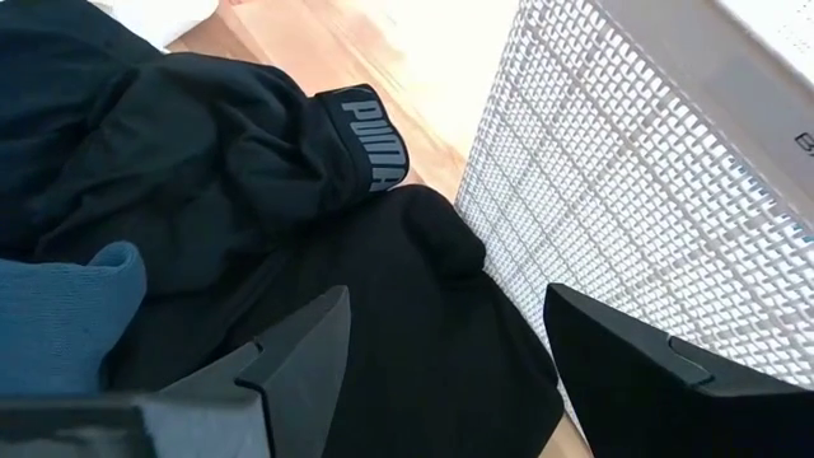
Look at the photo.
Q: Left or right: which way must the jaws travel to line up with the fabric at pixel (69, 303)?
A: Left.
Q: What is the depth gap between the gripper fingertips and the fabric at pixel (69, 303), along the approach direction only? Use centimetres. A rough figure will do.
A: ~5 cm.
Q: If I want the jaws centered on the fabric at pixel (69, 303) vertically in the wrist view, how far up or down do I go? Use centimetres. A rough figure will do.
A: 3 cm down.
